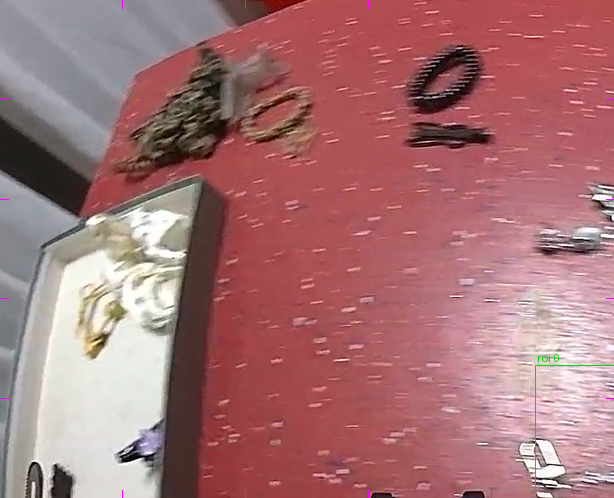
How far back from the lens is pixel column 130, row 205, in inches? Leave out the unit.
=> 15.3
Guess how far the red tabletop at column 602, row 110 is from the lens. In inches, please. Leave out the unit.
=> 10.7
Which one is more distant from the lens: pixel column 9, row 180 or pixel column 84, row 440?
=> pixel column 9, row 180
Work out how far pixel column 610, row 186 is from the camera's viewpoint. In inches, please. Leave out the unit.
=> 9.6
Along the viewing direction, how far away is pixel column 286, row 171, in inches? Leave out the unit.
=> 14.3
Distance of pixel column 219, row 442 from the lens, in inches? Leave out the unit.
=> 11.2
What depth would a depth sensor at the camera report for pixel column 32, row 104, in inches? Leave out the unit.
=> 24.7
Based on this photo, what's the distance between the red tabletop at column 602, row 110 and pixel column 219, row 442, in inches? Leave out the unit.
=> 12.2
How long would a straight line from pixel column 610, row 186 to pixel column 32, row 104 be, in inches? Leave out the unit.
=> 27.5
